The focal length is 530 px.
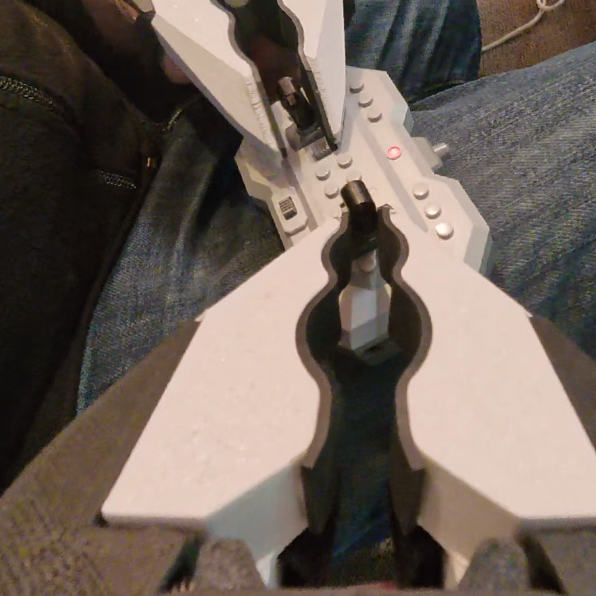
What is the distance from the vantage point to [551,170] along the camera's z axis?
0.552ft

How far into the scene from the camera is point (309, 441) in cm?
7.4

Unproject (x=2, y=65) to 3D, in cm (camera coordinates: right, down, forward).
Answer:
(-11.7, -9.5, 22.8)

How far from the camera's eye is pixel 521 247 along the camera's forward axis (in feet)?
0.550

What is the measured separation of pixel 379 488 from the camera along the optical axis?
19.0cm

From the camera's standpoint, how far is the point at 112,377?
224 millimetres

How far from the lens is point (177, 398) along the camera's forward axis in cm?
8.3

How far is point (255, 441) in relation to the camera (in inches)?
2.94

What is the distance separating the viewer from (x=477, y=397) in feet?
0.254

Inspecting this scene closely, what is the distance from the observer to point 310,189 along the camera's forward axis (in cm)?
16.9
